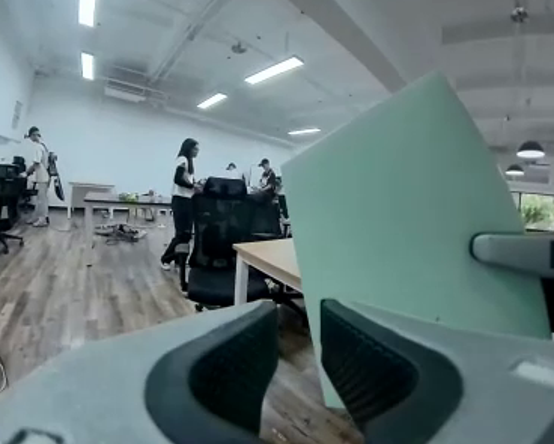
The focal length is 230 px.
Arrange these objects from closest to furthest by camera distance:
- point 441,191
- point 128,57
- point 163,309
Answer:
point 441,191, point 163,309, point 128,57

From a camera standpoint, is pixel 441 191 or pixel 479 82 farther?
pixel 479 82

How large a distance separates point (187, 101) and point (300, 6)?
16.760 ft

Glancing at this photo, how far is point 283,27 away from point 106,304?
4.155m

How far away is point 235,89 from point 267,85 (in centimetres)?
82.5

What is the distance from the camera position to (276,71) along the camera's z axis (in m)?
2.915

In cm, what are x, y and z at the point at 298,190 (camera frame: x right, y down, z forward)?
(2.7, -4.0, 28.2)

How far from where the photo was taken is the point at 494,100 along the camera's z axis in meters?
3.093

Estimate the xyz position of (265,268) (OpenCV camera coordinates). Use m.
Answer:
(-0.054, 0.220, 1.073)

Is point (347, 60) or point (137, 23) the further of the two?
point (347, 60)

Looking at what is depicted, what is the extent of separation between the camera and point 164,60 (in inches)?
137.97

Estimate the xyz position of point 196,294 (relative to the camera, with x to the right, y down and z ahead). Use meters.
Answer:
(-0.475, 0.430, 1.312)

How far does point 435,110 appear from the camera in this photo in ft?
0.573

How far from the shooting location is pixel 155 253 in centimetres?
320.6

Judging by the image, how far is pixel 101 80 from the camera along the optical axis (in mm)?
3843

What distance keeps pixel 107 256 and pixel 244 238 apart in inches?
86.91

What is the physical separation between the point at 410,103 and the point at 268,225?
2.090 meters

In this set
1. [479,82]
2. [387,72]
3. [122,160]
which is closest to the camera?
[387,72]

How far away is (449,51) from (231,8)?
3.472m

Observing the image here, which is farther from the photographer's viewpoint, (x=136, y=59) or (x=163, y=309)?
(x=136, y=59)

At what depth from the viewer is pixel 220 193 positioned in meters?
1.821

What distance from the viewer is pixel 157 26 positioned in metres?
2.555

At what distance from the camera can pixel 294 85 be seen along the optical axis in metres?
4.646
